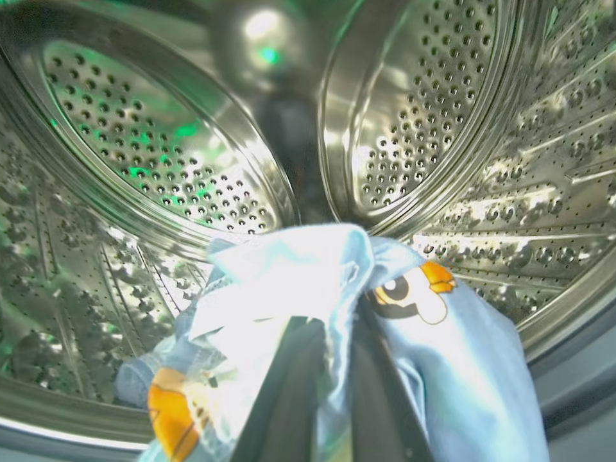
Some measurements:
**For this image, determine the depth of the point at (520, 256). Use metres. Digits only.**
0.246

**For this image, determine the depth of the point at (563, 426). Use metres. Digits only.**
0.109

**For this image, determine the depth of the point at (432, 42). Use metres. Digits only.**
0.291

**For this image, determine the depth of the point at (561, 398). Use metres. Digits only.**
0.113

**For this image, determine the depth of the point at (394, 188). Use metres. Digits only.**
0.372

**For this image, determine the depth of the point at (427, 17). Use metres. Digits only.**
0.279

